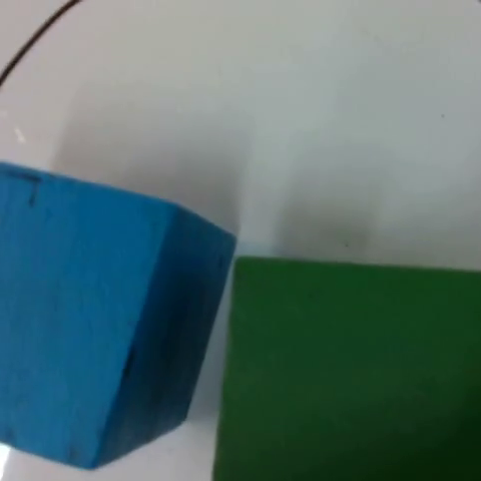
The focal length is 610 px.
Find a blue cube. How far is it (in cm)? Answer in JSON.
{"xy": [113, 275], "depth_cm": 11.2}
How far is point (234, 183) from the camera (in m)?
0.166
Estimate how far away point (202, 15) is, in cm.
17.3
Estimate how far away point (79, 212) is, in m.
0.115
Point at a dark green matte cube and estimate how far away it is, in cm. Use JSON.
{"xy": [370, 371], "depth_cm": 10.2}
